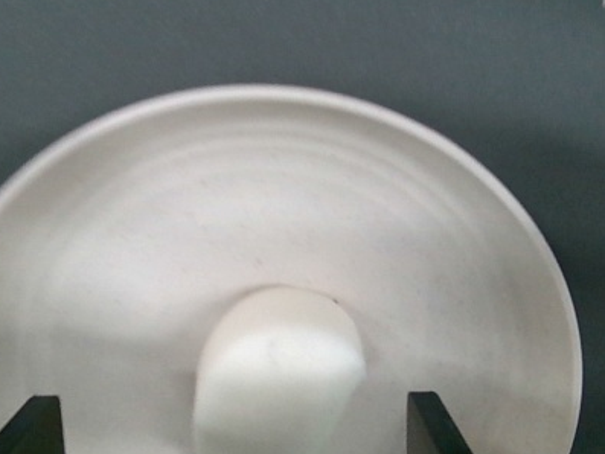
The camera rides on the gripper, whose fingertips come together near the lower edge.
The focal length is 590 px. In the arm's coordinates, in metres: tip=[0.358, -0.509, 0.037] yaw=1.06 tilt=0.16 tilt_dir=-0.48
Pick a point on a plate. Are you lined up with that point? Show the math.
Plate: at (92, 279)
Where the gripper would land: (241, 384)
Offset right in the image ≈ -0.047 m
Offset up in the image ≈ 0.033 m
Image right, in the arm's axes = (cos(yaw), sin(yaw)) = (cos(1.06), sin(1.06)) = (0.489, 0.872)
Image up, in the arm's axes = (-sin(yaw), cos(yaw)) = (-0.872, 0.489)
Move = offset right × image right + offset up × image up = -0.047 × (0.489, 0.872) + 0.033 × (-0.872, 0.489) = (-0.052, -0.025) m
Goal = tip + move = (0.358, -0.509) + (-0.052, -0.025) = (0.306, -0.534) m
Length of the move = √((-0.052)² + (-0.025)²) = 0.058 m
Lined up (within 0.02 m)? 0.058 ≥ 0.02, so no
